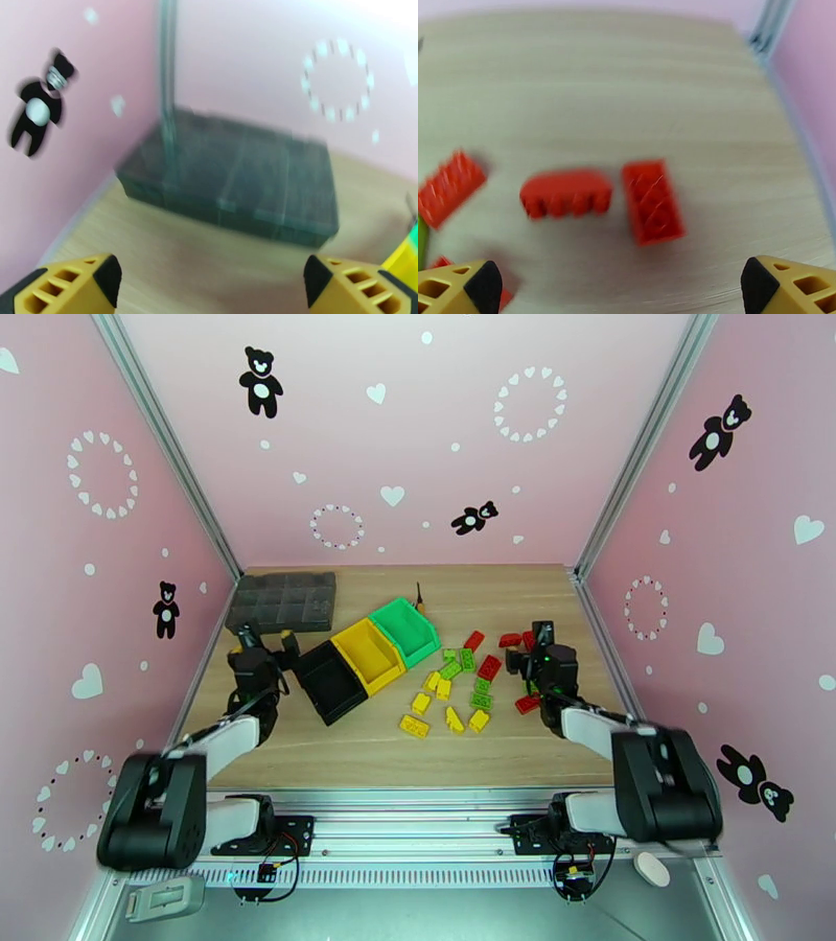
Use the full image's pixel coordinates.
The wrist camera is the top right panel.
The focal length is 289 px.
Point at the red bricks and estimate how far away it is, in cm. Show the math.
Position in the image: (566, 192)
Endpoints: (520, 198), (612, 189)
Span in pixels = sqrt((612 - 520)^2 + (198 - 189)^2) = 92 px
True span: about 6.2 cm
Distance from the camera = focal length * true span / span in pixels = 289 * 6.2 / 92 = 19.5 cm
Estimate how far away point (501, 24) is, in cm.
37.2
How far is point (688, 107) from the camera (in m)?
0.29
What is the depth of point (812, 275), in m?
0.07
